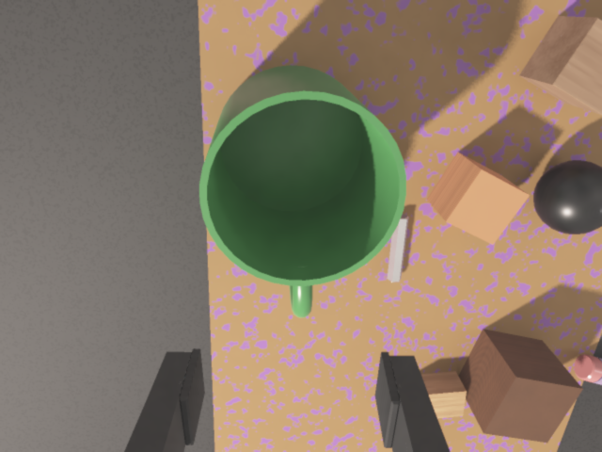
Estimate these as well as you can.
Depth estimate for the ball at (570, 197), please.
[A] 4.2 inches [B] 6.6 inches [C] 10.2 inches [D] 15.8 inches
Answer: [C] 10.2 inches
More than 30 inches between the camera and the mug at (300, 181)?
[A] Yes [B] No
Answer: [B] No
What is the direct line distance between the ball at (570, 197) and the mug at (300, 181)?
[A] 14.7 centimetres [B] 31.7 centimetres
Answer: [A] 14.7 centimetres
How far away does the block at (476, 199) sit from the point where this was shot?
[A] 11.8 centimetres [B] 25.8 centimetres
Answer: [B] 25.8 centimetres
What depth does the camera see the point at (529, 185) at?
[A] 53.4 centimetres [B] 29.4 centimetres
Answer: [B] 29.4 centimetres
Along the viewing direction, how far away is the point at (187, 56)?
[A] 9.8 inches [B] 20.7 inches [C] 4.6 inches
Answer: [A] 9.8 inches
